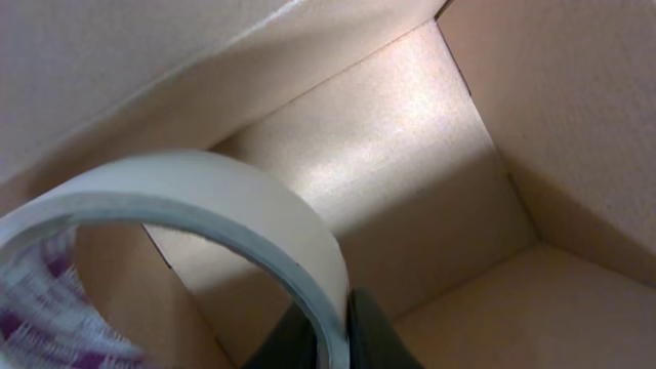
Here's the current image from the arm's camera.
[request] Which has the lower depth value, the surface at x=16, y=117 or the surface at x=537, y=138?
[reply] The surface at x=16, y=117.
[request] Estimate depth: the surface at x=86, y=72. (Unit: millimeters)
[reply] 73 millimeters.
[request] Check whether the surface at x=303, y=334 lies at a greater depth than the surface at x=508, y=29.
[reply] No.
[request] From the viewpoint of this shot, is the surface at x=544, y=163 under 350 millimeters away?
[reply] Yes.
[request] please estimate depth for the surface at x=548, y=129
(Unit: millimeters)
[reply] 130 millimeters.
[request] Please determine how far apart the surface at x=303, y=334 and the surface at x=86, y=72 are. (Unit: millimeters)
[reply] 73 millimeters.
